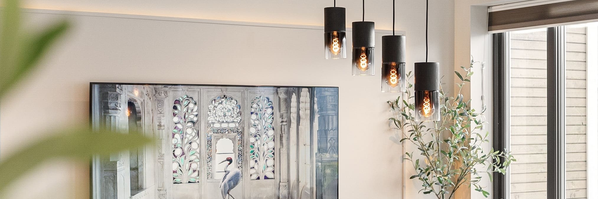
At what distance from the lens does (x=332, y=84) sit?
17.0 feet

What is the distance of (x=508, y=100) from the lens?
215 inches

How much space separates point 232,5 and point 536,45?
6.85 feet

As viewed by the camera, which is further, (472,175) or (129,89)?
(472,175)

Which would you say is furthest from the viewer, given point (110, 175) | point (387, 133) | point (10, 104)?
point (387, 133)

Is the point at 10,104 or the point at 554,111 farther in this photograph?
the point at 554,111

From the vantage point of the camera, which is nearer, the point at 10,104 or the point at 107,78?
the point at 10,104

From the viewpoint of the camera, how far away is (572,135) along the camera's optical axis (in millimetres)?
5160

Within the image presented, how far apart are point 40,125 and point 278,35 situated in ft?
4.85

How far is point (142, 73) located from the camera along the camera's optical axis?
4.69 m

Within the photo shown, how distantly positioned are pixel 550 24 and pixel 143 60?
2561 mm

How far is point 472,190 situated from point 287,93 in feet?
4.92

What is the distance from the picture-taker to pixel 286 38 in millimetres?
5050

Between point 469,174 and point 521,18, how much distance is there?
112 cm

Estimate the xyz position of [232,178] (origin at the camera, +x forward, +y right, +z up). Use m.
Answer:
(4.83, -0.40, -0.48)

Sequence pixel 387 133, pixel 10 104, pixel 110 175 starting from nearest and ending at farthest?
pixel 10 104
pixel 110 175
pixel 387 133

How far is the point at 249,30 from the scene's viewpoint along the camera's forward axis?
4958mm

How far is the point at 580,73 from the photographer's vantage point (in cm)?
514

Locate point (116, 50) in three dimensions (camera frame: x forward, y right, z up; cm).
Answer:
(465, -103, 28)

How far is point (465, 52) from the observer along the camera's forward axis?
5.47 meters

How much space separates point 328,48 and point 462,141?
2.05 meters

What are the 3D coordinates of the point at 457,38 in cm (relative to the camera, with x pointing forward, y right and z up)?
(553, 112, 43)

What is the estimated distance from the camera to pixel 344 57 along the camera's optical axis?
11.5ft
